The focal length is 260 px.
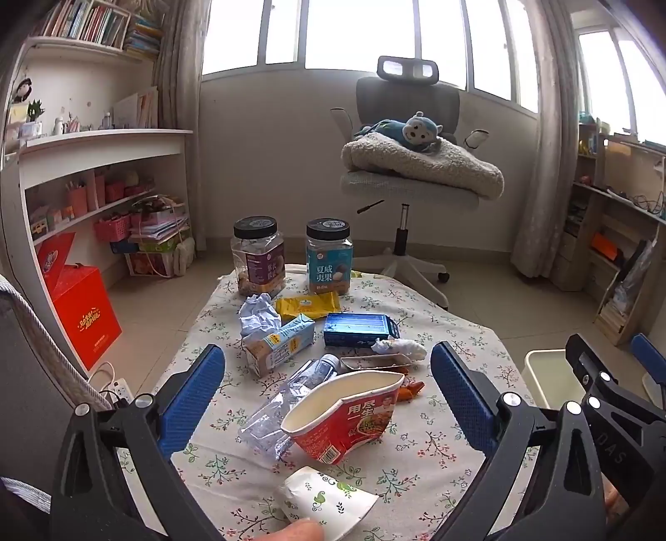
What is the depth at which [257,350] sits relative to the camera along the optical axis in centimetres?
34.9

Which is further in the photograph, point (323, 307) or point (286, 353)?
point (323, 307)

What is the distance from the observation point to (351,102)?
1.114 metres

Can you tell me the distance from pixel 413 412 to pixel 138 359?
84.0 cm

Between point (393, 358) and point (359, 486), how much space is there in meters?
0.189

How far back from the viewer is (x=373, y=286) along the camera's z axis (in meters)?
0.618

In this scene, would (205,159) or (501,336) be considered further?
(205,159)

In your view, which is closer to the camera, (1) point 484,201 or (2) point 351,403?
(2) point 351,403

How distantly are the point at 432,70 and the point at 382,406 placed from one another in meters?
1.371

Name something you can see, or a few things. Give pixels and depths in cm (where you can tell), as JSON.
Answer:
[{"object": "crushed clear plastic bottle", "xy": [287, 399]}, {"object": "red paper noodle bowl", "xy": [345, 420], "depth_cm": 25.4}]

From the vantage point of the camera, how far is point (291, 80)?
1.057m

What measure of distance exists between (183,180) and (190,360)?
3.876 ft

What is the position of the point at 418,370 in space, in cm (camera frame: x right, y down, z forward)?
(14.9, 15.5, 38.4)

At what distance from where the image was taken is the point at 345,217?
55.52 inches

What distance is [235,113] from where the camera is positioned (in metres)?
1.123

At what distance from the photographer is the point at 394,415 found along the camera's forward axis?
30.7 cm

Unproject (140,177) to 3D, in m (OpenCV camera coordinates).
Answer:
(-1.040, -0.547, 1.069)

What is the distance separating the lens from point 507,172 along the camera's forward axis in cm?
122.4
